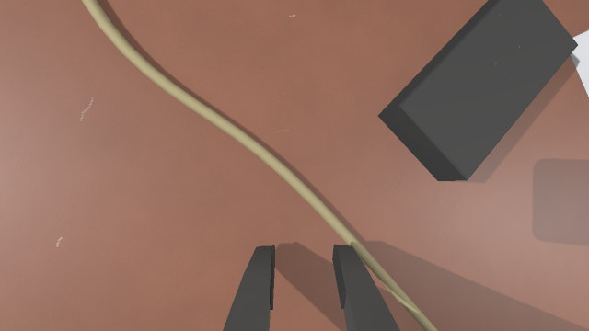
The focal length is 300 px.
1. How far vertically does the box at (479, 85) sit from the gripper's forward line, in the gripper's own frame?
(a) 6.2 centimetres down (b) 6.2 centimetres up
(b)
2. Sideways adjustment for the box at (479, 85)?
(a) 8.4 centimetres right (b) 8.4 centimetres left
(a)
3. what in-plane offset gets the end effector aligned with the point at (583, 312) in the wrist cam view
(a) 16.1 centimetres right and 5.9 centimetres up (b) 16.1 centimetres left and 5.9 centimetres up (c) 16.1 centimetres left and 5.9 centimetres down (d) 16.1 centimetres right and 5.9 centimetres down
(d)
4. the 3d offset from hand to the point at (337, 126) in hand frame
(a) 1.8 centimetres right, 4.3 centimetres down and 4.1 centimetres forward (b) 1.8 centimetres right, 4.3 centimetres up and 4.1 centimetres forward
(b)
